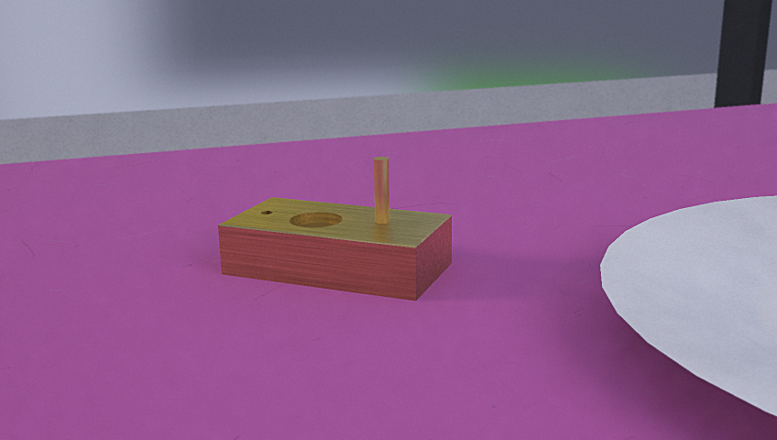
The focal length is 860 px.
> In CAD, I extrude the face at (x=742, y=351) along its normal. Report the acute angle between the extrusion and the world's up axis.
About 11 deg.
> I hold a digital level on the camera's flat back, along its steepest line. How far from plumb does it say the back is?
About 17 deg.
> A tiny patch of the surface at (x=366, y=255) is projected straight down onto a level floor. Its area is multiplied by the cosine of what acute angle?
About 90 deg.
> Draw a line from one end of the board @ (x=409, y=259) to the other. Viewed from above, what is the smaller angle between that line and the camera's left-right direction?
About 22 deg.
